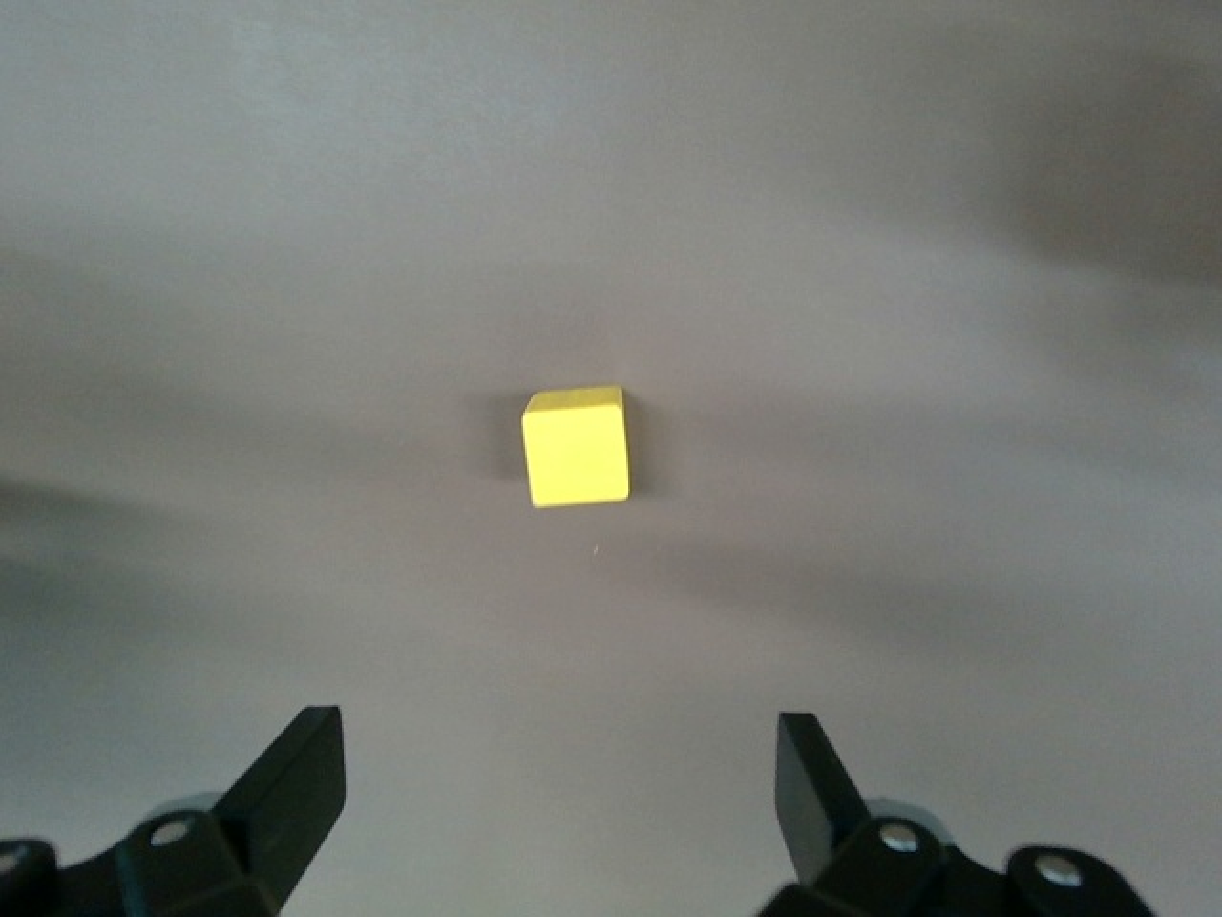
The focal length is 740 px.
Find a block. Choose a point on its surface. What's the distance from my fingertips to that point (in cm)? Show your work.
Where the fingertips would meet: at (567, 730), depth ~ 16.4 cm
Block: at (575, 447), depth ~ 36.9 cm
Forward = object depth - fingertip depth = 36.9 - 16.4 = 20.5 cm
Right of the fingertips ~ -0.9 cm
Down from the fingertips ~ -6.6 cm
Straight-line distance = sqrt(forward**2 + right**2 + down**2) = sqrt(20.5**2 + (-0.9)**2 + (-6.6)**2) = 21.6 cm
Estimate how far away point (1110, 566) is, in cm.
42.7
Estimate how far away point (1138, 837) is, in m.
0.480
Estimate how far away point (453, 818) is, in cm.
49.9
